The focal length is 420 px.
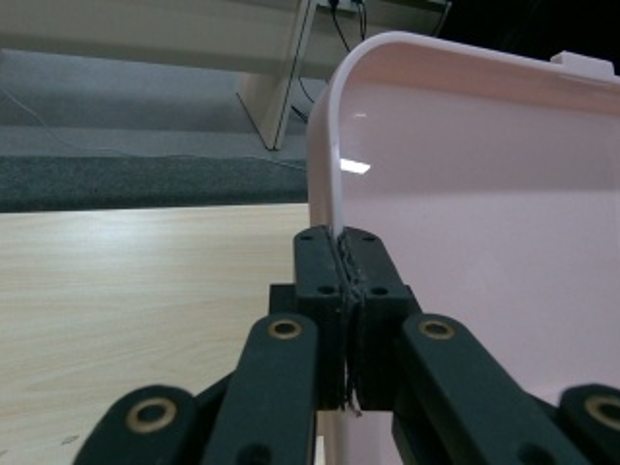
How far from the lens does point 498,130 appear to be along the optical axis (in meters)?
0.206

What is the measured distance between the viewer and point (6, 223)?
1.118 ft

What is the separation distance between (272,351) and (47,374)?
26.1 cm

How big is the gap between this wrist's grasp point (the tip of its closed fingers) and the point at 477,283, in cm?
10.6

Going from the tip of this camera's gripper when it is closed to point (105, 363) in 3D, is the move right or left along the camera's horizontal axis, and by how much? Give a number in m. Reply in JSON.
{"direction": "left", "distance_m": 0.143}

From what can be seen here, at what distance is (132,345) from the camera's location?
289 millimetres

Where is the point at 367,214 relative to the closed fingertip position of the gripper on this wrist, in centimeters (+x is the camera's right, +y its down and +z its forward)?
(1.7, -1.5, 6.4)

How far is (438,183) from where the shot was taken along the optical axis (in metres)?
0.192

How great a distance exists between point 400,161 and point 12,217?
333mm

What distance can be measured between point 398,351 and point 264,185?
1505 millimetres

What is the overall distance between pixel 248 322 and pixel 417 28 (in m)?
1.525

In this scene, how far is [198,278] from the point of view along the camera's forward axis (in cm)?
34.9

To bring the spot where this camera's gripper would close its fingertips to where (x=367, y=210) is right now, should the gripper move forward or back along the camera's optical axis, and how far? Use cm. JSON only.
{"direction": "forward", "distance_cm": 6.5}

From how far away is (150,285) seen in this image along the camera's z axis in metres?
0.331

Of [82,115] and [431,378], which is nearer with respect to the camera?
[431,378]

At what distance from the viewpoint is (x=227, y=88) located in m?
2.065

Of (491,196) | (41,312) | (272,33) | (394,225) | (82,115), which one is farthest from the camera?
(82,115)

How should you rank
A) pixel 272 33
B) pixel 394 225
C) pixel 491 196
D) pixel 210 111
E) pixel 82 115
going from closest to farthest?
pixel 394 225 < pixel 491 196 < pixel 272 33 < pixel 82 115 < pixel 210 111

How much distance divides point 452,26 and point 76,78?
150.5cm

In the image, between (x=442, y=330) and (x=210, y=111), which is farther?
(x=210, y=111)

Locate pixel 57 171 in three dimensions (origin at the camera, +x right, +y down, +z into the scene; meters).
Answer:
(-0.801, -0.193, 1.305)

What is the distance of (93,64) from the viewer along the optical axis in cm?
188.0

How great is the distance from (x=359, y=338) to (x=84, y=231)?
1.127ft

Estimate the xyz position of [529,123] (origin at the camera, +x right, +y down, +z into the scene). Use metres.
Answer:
(0.110, -0.055, 0.213)

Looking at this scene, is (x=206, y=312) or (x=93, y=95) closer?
(x=206, y=312)

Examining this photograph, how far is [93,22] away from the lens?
3.982 ft

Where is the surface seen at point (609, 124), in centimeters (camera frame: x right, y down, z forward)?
(16.4, -5.9, 23.2)
